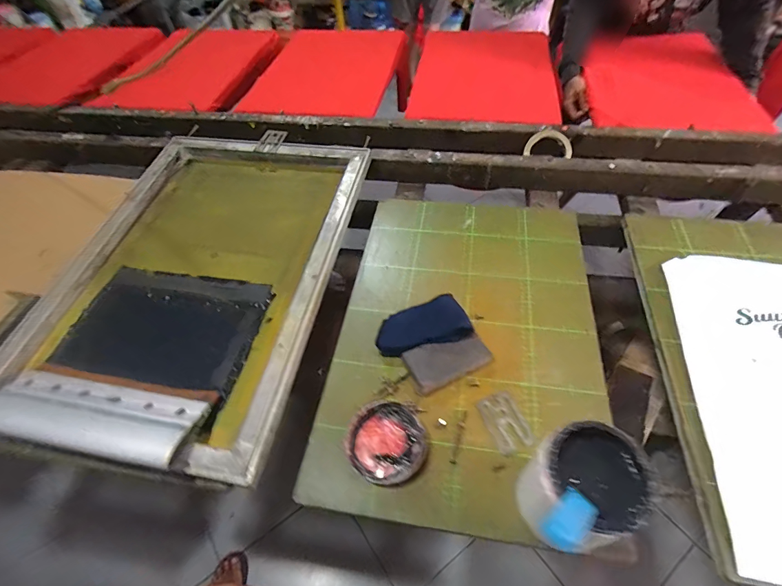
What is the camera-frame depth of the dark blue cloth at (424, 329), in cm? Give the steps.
Edges: (376, 347), (465, 311)
Actual size across the line of sight ≈ 15.2 cm
Size in the image = √((465 - 376)² + (347 - 311)²) = 96 px
Focal length ≈ 400 px
Depth = focal length · actual size / size in the image = 400 · 15.2 / 96 = 63.3 cm
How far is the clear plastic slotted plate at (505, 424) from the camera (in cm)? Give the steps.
Edges: (496, 393), (526, 448)
Actual size across the line of sight ≈ 8.7 cm
Size in the image = √((526 - 496)² + (448 - 393)²) = 63 px
Depth = focal length · actual size / size in the image = 400 · 8.7 / 63 = 55.2 cm
